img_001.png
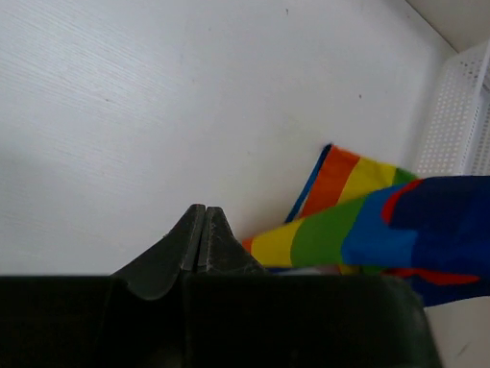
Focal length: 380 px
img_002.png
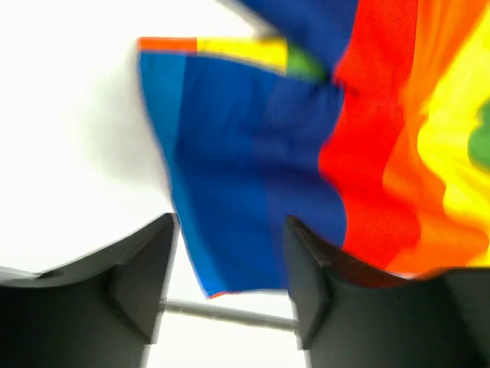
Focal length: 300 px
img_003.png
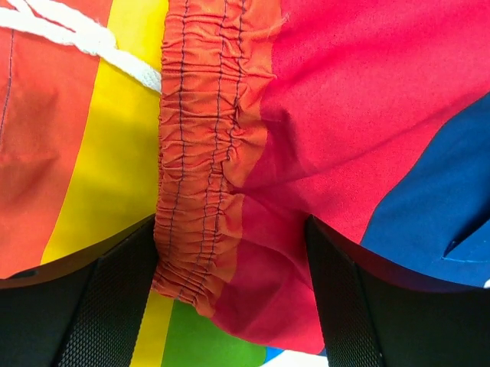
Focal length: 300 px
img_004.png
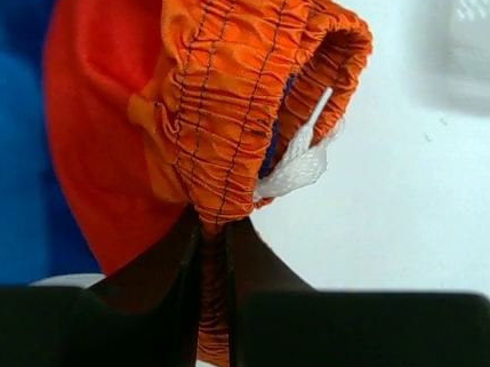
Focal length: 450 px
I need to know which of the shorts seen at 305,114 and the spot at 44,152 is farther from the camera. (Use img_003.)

the spot at 44,152

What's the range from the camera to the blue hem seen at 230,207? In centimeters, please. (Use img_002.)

29.2 cm

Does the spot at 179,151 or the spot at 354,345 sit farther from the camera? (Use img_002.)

the spot at 179,151

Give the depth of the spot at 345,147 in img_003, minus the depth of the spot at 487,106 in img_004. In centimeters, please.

-30.7 cm

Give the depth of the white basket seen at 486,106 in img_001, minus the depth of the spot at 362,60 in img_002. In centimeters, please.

67.0 cm

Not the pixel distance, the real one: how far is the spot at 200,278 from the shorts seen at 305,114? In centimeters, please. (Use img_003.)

8.6 cm

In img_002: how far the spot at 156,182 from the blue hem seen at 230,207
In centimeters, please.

7.8 cm

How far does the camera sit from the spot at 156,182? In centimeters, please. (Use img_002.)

29.7 cm

